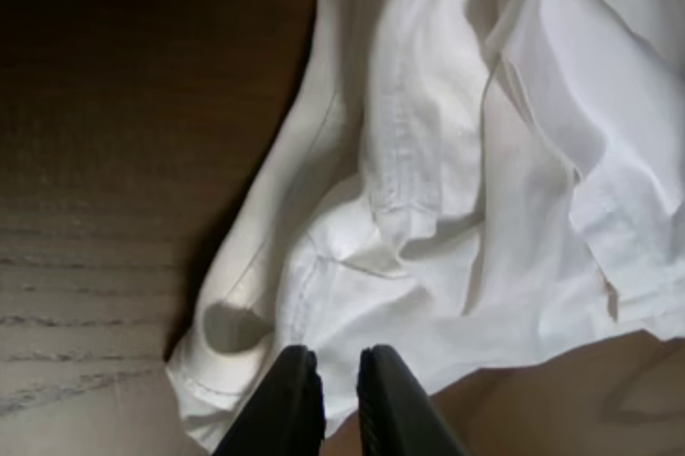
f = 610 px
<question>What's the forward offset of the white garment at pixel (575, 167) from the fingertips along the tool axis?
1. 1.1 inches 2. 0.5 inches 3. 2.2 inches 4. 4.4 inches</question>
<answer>4</answer>
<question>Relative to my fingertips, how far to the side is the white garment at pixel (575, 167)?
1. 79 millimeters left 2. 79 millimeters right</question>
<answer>2</answer>
